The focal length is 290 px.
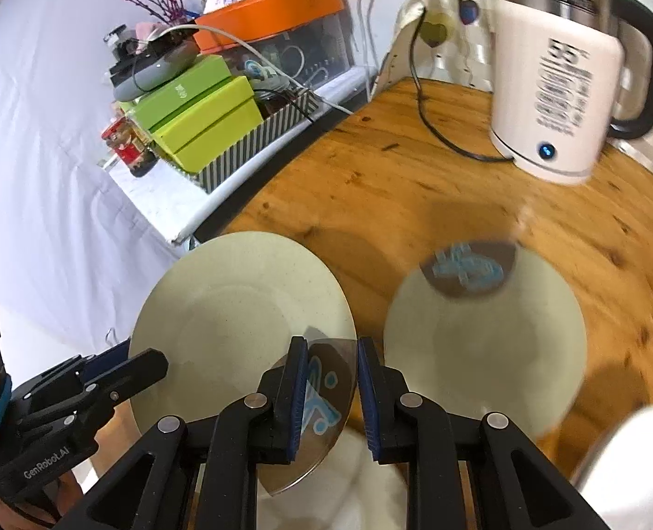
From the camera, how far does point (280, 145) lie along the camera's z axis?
15.79 inches

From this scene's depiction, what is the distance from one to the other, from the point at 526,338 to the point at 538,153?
0.623 ft

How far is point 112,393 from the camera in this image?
10.5cm

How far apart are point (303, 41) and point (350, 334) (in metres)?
0.503

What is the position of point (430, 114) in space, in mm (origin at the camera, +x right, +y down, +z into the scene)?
(141, -205, 331)

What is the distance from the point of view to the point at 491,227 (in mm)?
220

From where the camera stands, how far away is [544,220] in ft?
0.680

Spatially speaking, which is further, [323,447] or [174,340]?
[174,340]

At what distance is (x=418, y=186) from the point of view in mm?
265

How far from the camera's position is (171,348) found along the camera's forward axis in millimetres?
153

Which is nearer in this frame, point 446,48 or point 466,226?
point 466,226

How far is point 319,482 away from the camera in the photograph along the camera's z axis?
146 millimetres

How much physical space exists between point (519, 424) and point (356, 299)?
154 millimetres

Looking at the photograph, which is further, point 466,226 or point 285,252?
point 466,226

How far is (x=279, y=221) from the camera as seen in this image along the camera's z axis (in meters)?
0.290

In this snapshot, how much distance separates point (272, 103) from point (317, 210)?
0.782 feet

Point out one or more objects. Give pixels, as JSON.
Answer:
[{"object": "thin glass saucer", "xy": [323, 403]}]

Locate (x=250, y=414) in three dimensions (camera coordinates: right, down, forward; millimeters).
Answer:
(-21, 42, 70)
